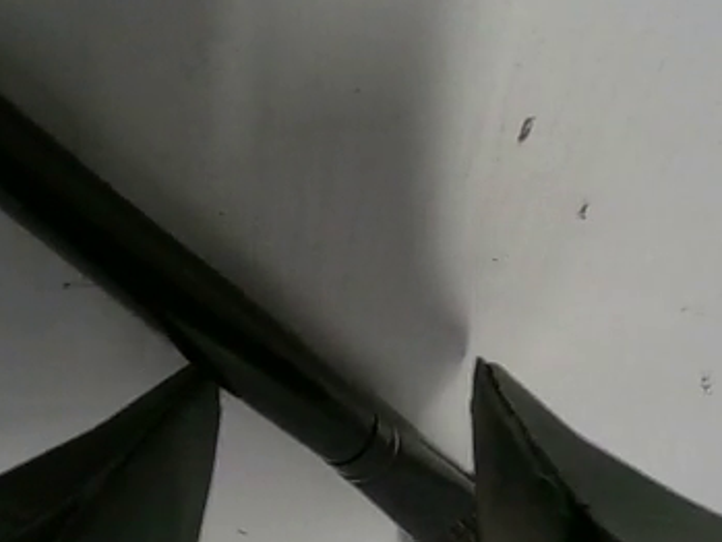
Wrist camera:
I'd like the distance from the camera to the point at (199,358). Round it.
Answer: 0.13 meters
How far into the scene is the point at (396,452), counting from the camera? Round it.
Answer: 0.16 meters
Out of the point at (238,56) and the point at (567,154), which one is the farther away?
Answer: the point at (567,154)
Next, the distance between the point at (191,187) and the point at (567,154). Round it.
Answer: 0.06 meters
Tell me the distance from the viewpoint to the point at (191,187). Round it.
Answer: 0.12 meters
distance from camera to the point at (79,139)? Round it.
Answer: 0.11 meters
